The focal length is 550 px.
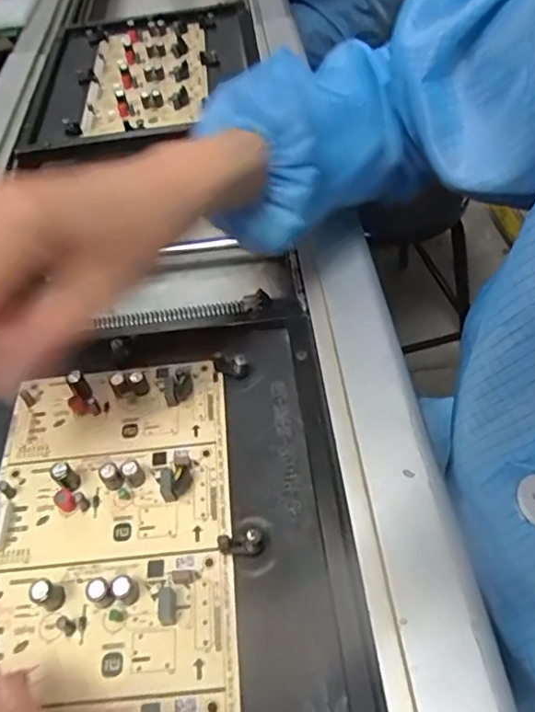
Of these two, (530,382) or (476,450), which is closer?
(530,382)

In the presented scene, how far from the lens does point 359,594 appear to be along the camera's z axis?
0.26 m

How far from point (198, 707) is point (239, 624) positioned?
3.5cm

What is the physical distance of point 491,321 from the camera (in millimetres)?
248

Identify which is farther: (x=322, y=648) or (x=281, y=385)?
(x=281, y=385)

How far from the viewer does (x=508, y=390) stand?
0.812 ft

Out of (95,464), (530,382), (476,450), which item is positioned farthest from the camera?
(95,464)

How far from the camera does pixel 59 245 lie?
0.691ft

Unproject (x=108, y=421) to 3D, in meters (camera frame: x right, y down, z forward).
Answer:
(-0.093, 0.038, 0.319)

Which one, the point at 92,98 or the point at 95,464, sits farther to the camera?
the point at 92,98

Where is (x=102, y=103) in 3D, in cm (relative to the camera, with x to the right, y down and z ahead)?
(-16.7, -25.6, 53.3)

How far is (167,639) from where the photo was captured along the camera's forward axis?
0.25 meters

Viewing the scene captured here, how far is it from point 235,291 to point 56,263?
12.28 inches

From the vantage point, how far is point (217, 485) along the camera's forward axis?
0.959 ft

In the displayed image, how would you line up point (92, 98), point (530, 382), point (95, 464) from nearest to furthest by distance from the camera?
point (530, 382) < point (95, 464) < point (92, 98)

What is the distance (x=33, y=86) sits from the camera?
0.57m

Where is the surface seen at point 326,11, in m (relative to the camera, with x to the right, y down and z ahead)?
(0.120, -0.703, 1.080)

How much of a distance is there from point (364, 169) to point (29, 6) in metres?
0.67

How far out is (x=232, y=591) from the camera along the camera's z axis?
0.26 m

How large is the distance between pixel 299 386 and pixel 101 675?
0.561 ft

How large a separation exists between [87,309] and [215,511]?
122 mm

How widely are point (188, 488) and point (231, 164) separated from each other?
16.7cm

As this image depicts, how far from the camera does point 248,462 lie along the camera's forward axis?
303mm
